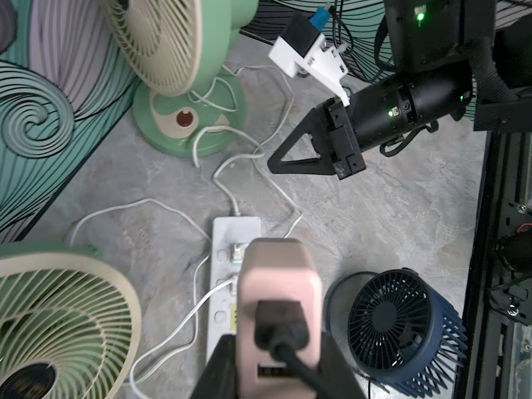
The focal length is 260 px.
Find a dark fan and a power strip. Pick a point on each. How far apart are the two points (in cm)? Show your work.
Dark fan: at (406, 328), depth: about 29.4 cm
Power strip: at (233, 230), depth: about 40.3 cm
Gap in the image plane: about 23.6 cm
Depth gap = 40.3 - 29.4 = 10.9 cm
Straight-line distance = sqrt(gap in the image plane^2 + depth gap^2) = sqrt(23.6^2 + 10.9^2) = 26.0 cm
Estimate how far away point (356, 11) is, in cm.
50.9
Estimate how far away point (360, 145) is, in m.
0.247
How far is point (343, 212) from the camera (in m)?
0.461
